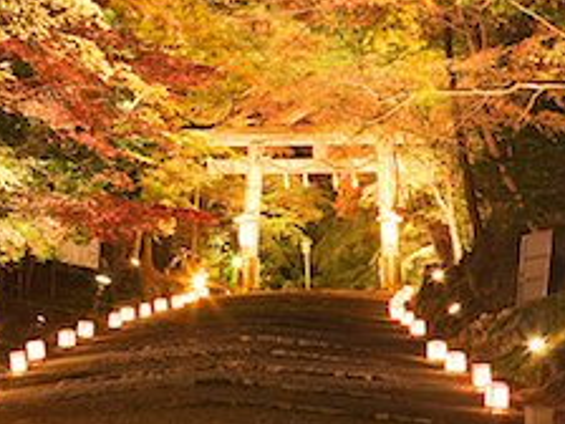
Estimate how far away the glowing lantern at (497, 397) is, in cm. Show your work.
Edge pixels: (497, 380), (497, 414)
Real size ~ 28.3 cm
Size in pixels = 414 - 380 = 34 px
Focal length ~ 1250 px
Depth = focal length * real size / size in pixels = 1250 * 28.3 / 34 = 1040.4 cm
